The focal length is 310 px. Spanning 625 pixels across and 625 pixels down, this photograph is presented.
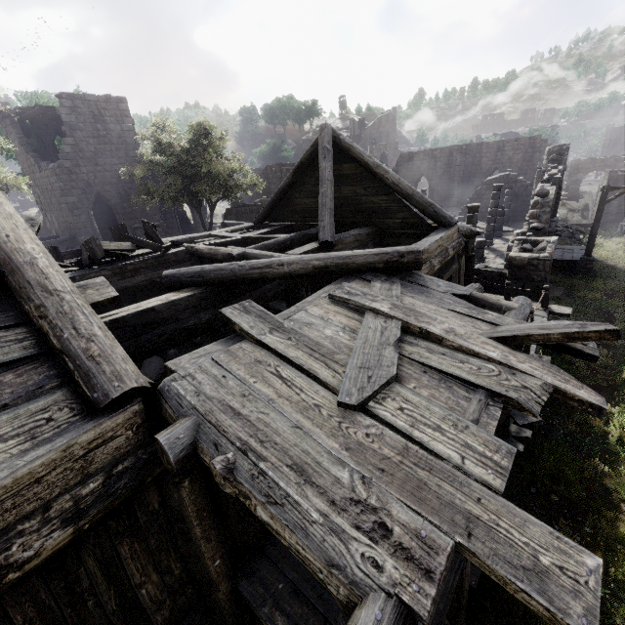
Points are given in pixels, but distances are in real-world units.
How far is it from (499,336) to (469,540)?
2.55 m

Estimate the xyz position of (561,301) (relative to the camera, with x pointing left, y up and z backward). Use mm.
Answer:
(-11973, 541, -15055)

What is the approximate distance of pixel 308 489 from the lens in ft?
7.24

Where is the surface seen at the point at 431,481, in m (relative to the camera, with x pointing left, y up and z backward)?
(-0.87, -1.24, -2.29)

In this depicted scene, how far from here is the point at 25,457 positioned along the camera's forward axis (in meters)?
2.31

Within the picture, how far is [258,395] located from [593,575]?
256cm

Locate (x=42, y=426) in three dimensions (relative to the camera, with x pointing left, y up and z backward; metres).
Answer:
(2.18, -0.92, -2.52)

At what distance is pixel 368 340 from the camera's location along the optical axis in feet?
12.0

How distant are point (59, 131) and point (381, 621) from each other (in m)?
32.9

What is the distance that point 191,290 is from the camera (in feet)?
19.1

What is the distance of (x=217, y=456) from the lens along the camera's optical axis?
2.48 metres

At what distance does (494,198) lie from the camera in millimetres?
20219

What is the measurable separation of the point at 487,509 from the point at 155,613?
3.62m

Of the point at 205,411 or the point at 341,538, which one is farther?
the point at 205,411

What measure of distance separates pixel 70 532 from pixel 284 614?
276 cm

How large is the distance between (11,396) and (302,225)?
1089cm

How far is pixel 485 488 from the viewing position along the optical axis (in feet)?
7.45

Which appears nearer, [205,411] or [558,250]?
[205,411]

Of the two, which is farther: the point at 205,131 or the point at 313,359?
the point at 205,131

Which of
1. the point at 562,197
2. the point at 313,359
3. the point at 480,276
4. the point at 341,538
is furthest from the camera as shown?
the point at 562,197

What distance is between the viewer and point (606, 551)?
5863mm

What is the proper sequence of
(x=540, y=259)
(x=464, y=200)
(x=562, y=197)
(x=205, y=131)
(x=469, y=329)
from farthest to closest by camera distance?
(x=562, y=197) → (x=464, y=200) → (x=205, y=131) → (x=540, y=259) → (x=469, y=329)

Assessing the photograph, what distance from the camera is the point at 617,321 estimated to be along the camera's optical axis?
1291 centimetres
